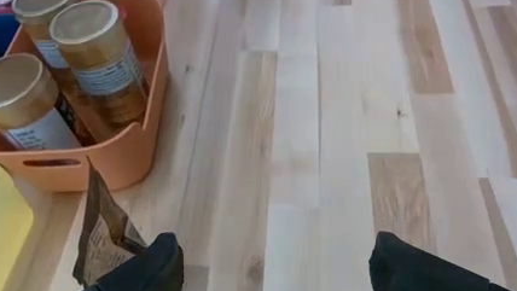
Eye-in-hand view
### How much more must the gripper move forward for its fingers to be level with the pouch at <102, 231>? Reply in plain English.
The forward offset of the pouch at <102, 231> from the gripper's fingertips along the gripper's axis is 12.0 cm.

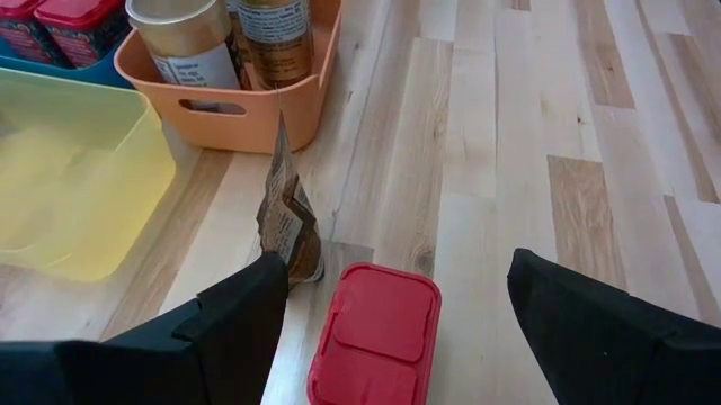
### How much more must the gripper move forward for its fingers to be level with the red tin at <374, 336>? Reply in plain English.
The forward offset of the red tin at <374, 336> from the gripper's fingertips along the gripper's axis is 3.0 cm.

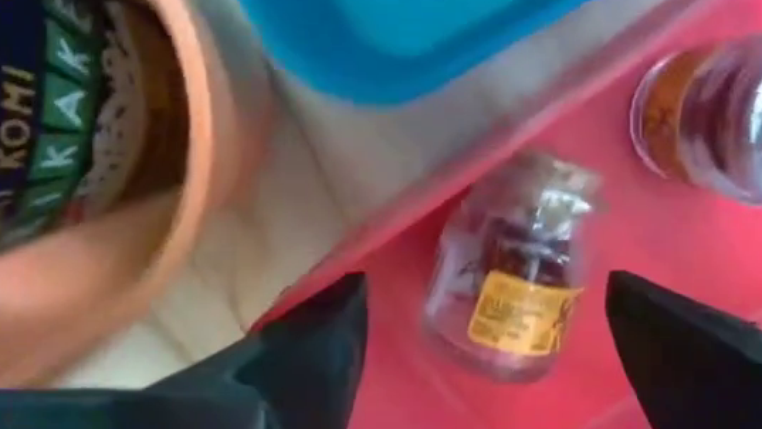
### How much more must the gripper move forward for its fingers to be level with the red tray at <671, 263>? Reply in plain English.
The forward offset of the red tray at <671, 263> from the gripper's fingertips along the gripper's axis is 4.6 cm.

